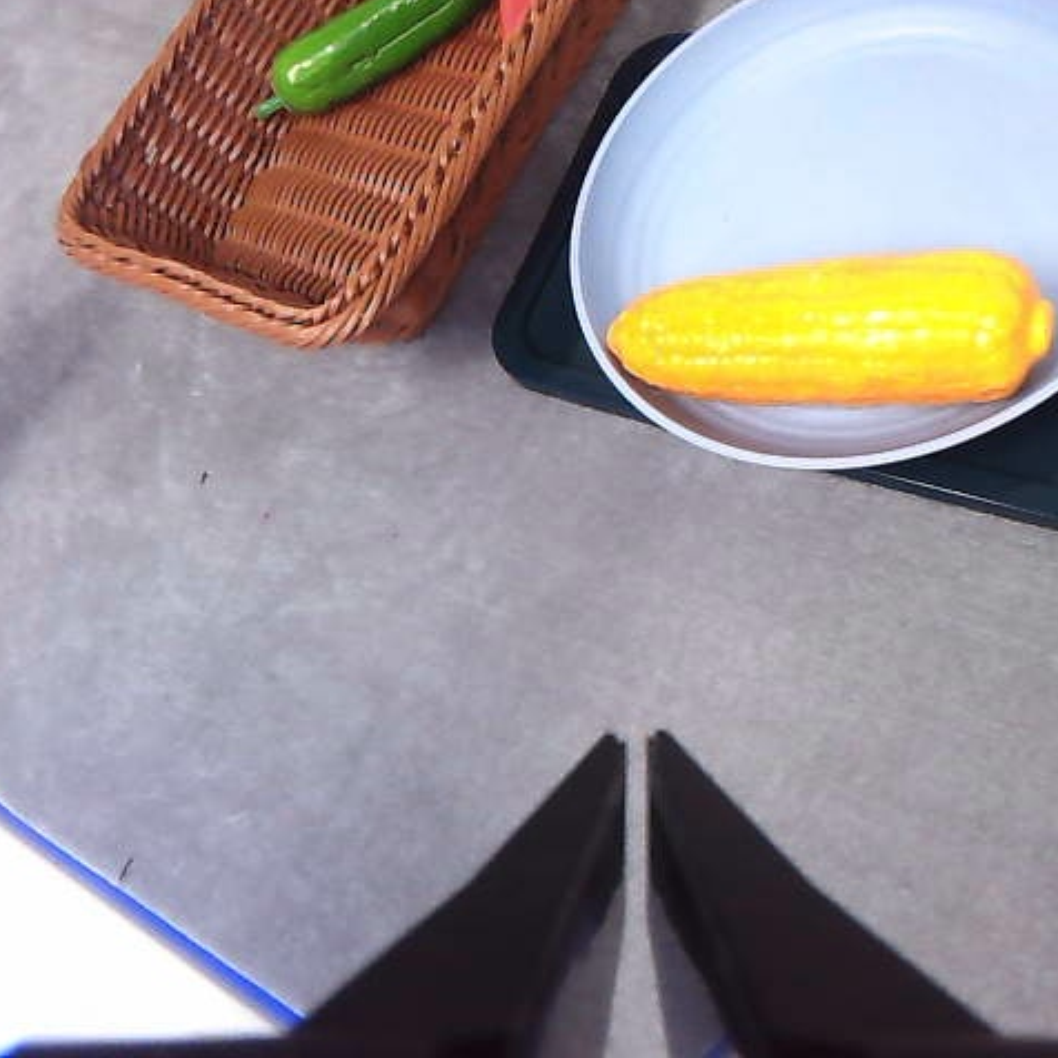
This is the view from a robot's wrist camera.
Suppose I mirror this picture across its horizontal axis. Would the corn then appear on the right or left? right
If a tool sweeps the green pepper at x=383, y=34 rightward in the camera image, does the green pepper at x=383, y=34 get closer to the corn? yes
If the green pepper at x=383, y=34 and the corn were towed in a line straight toward the camera, would the corn be in front? yes
Comparing closeness to the camera, which of these claims is accurate: the green pepper at x=383, y=34 is nearer or the corn is nearer? the corn is nearer
